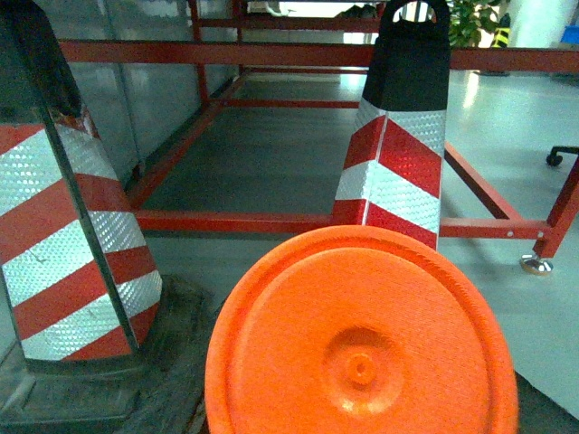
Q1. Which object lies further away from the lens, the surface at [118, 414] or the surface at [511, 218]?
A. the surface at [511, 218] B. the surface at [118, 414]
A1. A. the surface at [511, 218]

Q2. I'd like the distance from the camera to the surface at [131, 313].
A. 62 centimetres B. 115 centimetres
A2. A. 62 centimetres

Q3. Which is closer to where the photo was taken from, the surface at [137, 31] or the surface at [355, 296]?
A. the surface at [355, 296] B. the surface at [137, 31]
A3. A. the surface at [355, 296]

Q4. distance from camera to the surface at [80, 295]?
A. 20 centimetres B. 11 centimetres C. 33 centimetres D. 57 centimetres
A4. D. 57 centimetres

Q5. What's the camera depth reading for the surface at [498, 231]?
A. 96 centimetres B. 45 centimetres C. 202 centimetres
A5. A. 96 centimetres

